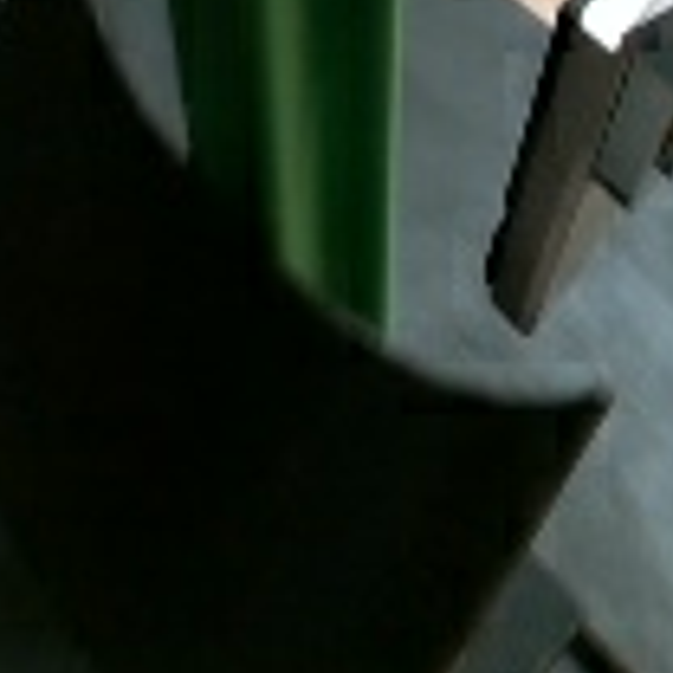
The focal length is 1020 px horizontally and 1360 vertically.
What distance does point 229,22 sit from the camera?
0.452 feet

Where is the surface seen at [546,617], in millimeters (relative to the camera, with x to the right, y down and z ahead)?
(45, 46, 232)

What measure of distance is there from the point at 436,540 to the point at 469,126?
34.2 centimetres

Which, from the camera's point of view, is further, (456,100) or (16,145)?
(456,100)

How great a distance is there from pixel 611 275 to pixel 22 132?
0.305 m

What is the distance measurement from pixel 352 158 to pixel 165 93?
0.322 m

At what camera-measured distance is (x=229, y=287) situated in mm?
158

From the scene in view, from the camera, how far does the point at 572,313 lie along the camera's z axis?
0.421 m

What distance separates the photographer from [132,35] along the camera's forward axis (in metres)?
0.478

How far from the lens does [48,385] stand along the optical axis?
0.172m

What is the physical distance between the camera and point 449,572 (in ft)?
0.464

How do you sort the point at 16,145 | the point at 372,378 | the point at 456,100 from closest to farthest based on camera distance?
the point at 372,378, the point at 16,145, the point at 456,100

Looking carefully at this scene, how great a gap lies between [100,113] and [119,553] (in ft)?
0.183

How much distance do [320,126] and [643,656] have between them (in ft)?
0.808

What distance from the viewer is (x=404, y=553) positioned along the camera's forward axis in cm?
14.4

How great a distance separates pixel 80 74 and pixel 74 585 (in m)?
0.066

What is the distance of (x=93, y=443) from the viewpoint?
16.7 cm

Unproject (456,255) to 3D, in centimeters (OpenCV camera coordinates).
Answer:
(4.9, -2.6, 42.8)

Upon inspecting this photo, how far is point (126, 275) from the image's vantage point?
0.166 m

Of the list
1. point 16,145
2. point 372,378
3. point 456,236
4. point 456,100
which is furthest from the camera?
point 456,100

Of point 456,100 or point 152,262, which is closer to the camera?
point 152,262

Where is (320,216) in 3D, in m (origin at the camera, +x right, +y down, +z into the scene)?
(-0.003, -0.015, 0.163)
